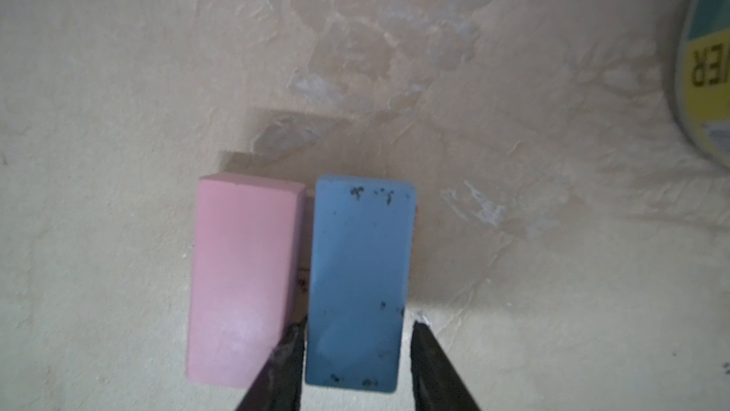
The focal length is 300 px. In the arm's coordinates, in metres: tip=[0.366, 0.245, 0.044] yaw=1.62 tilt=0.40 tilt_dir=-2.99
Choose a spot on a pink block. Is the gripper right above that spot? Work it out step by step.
Pink block: pixel (240, 276)
Where the gripper would land: (355, 347)
Gap right in the image ≈ -0.034 m
Gap up in the image ≈ 0.023 m
Image right, in the arm's axes = (cos(yaw), sin(yaw)) = (cos(1.62), sin(1.62)) = (-0.049, 0.999)
Image up, in the arm's axes = (-sin(yaw), cos(yaw)) = (-0.999, -0.049)
Move = gap right × image right + gap up × image up = -0.034 × (-0.049, 0.999) + 0.023 × (-0.999, -0.049) = (-0.021, -0.035) m
New position = tip + move = (0.366, 0.245) + (-0.021, -0.035) = (0.345, 0.210) m
Distance to move = √((-0.021)² + (-0.035)²) = 0.041 m
Lined up (within 0.02 m)? 0.041 ≥ 0.02, so no
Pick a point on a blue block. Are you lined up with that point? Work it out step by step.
Blue block: pixel (359, 281)
Where the gripper would land: (355, 347)
Gap right in the image ≈ 0.002 m
Gap up in the image ≈ 0.022 m
Image right, in the arm's axes = (cos(yaw), sin(yaw)) = (cos(1.62), sin(1.62)) = (-0.049, 0.999)
Image up, in the arm's axes = (-sin(yaw), cos(yaw)) = (-0.999, -0.049)
Move = gap right × image right + gap up × image up = 0.002 × (-0.049, 0.999) + 0.022 × (-0.999, -0.049) = (-0.022, 0.001) m
New position = tip + move = (0.366, 0.245) + (-0.022, 0.001) = (0.344, 0.246) m
Distance to move = √((-0.022)² + 0.001²) = 0.022 m
Lined up (within 0.02 m)? 0.022 ≥ 0.02, so no
